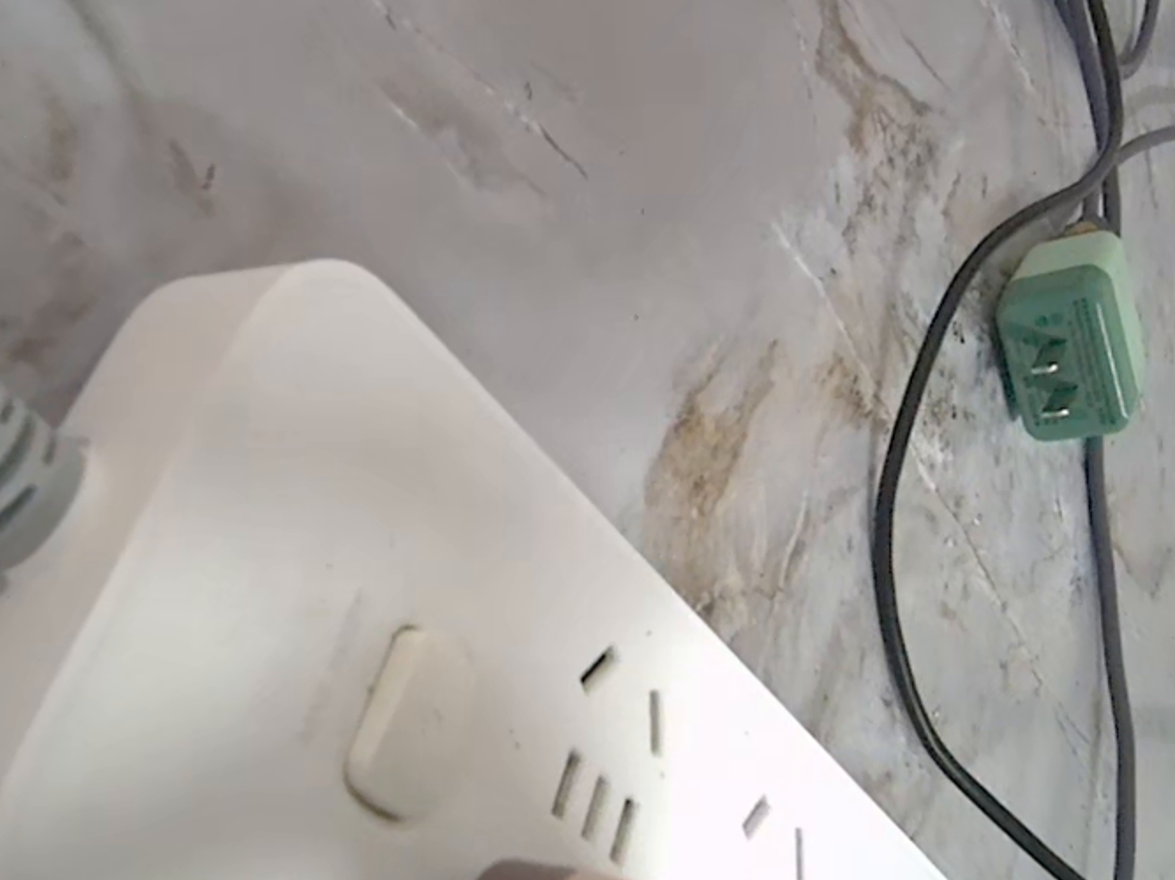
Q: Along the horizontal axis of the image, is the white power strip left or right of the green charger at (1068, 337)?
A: left
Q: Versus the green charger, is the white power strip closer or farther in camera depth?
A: closer
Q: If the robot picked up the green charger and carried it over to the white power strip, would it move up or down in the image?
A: down
